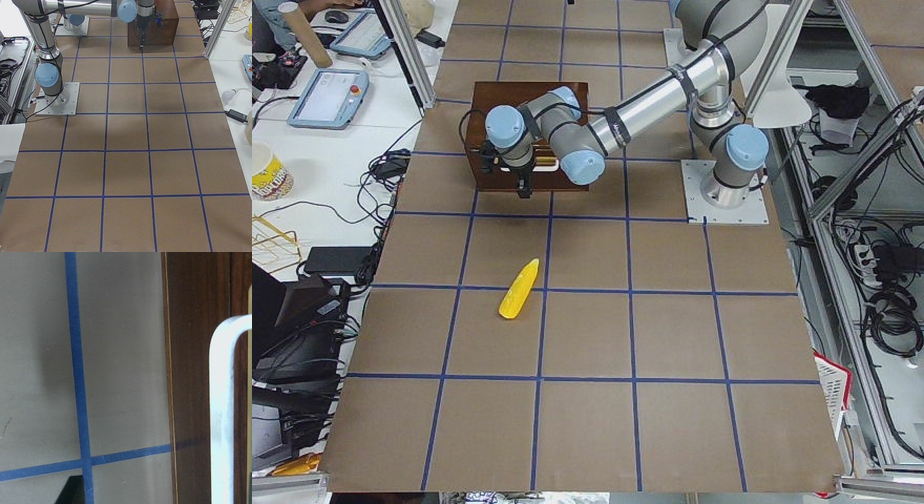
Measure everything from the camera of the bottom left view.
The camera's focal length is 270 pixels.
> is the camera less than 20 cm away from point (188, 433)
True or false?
False.
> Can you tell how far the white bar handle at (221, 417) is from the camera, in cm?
Depth: 13.7 cm.
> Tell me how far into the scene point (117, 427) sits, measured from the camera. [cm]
I'd estimate 28.9 cm.
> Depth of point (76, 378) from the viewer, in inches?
10.7 in.
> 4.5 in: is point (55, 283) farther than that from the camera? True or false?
True.
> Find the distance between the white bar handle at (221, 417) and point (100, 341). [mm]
approx 164 mm
